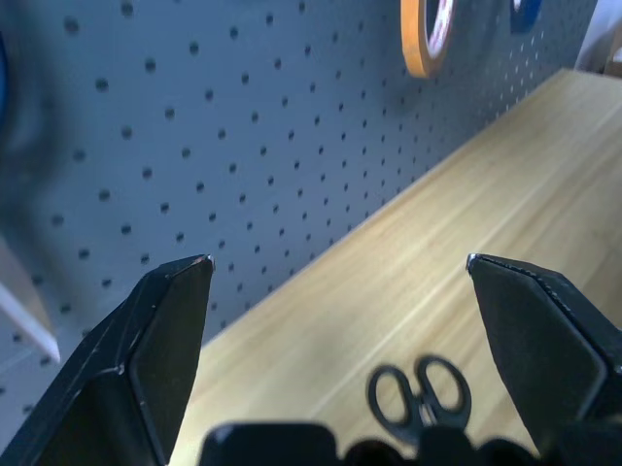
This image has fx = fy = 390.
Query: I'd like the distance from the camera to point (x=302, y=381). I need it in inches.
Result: Looks like 10.5 inches.
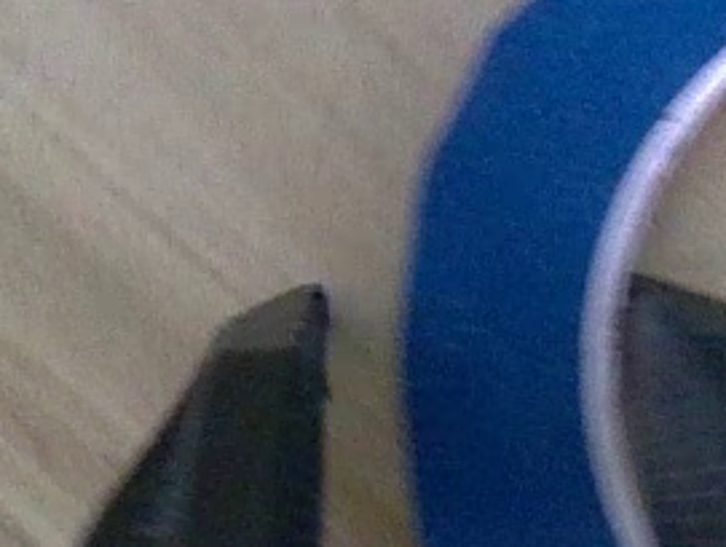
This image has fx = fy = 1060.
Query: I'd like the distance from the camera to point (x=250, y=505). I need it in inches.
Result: Looks like 2.8 inches.
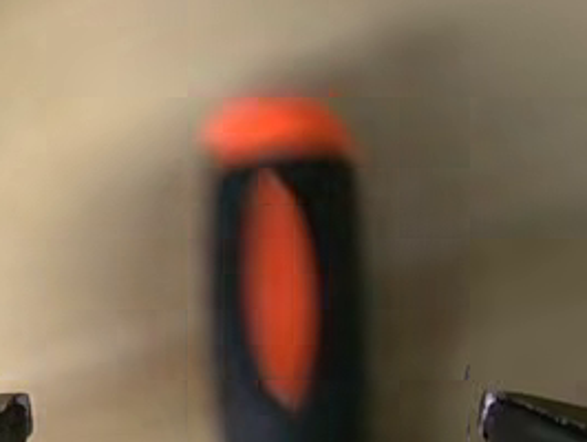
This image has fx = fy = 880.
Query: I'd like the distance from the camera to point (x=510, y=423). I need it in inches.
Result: Looks like 4.1 inches.
